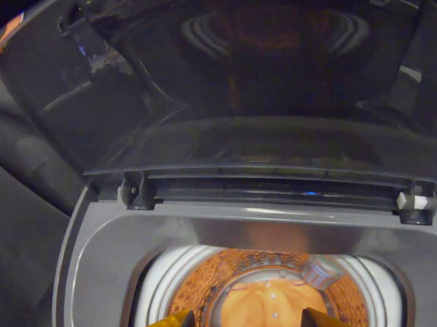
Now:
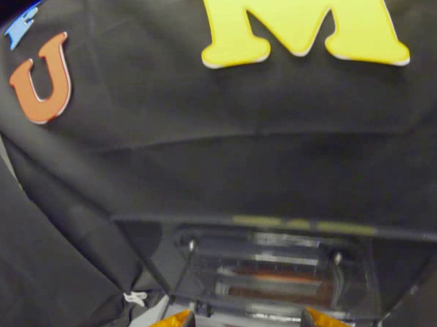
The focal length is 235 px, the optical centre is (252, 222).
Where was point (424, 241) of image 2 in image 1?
moved
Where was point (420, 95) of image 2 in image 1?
out of view
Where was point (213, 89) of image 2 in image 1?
out of view
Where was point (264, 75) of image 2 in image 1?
out of view
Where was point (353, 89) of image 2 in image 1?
out of view
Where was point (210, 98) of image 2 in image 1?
out of view
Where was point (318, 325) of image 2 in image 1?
on the gripper
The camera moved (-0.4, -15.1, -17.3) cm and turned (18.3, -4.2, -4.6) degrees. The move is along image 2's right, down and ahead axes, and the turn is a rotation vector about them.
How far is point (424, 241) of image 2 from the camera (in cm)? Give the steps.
Same point in image 1: it moved, so can't triangulate
Depth ≈ 16.8 cm
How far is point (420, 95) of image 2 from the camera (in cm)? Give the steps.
Same point in image 1: out of view, so can't triangulate
Depth ≈ 29.3 cm
